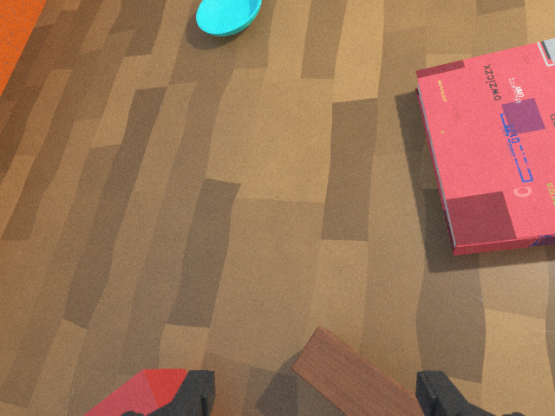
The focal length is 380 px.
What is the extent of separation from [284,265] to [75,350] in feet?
0.70

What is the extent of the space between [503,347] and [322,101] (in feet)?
0.84

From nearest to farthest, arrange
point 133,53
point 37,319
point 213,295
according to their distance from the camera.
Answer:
point 213,295
point 37,319
point 133,53

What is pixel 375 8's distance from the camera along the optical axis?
39.8 centimetres

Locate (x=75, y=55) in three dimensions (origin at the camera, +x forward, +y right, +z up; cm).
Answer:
(53.3, -28.2, 21.3)

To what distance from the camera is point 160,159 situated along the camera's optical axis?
411 mm

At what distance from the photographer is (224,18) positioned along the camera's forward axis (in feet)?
1.51

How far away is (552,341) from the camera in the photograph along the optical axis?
0.808 ft

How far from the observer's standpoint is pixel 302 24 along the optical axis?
0.42 metres

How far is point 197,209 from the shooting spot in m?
0.37

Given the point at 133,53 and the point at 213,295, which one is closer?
the point at 213,295

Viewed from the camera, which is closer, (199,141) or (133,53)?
(199,141)

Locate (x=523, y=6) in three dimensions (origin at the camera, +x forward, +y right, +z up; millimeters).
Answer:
(345, 225, 184)

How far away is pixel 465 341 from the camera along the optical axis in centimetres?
26.1

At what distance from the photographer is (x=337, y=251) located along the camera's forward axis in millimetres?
313

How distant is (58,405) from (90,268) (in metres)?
0.12

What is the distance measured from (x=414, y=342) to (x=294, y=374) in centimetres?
9.2
